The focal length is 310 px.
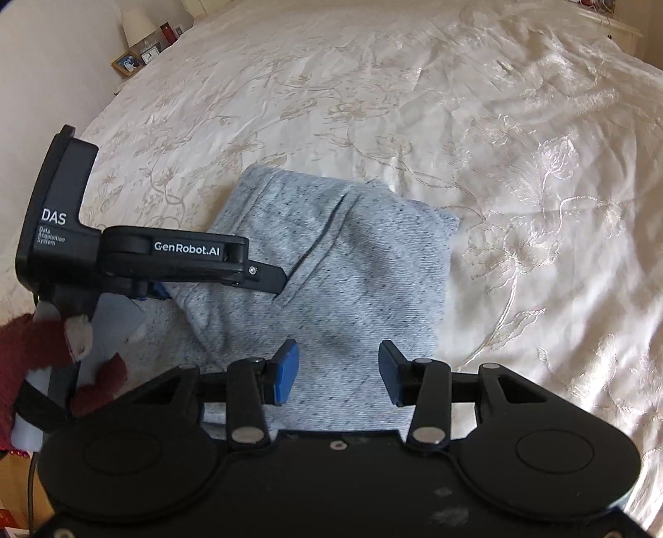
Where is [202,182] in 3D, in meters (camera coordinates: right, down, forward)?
(-0.161, -0.114, 0.329)

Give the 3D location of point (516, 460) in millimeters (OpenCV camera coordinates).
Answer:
(34, 35, 44)

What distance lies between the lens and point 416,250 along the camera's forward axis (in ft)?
0.648

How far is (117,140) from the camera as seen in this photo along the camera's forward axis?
531mm

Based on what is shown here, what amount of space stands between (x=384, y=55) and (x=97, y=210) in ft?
1.750

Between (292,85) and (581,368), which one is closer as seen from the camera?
(581,368)

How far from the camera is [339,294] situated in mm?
186

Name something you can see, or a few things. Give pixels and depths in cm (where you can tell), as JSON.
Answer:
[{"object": "cream embroidered bedspread", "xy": [414, 104], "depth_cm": 30.0}, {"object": "dark red sleeve", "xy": [37, 352]}]

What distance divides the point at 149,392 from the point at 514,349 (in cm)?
18.8

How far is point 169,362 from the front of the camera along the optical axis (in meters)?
0.221

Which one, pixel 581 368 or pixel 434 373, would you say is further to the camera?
pixel 581 368

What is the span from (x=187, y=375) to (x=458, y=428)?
13.9 centimetres

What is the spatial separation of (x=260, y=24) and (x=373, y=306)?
982 millimetres

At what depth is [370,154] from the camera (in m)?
0.276

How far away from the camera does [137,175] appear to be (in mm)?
400

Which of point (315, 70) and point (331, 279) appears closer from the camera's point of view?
point (331, 279)

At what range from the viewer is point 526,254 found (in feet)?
0.618

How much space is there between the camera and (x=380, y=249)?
19.7 cm
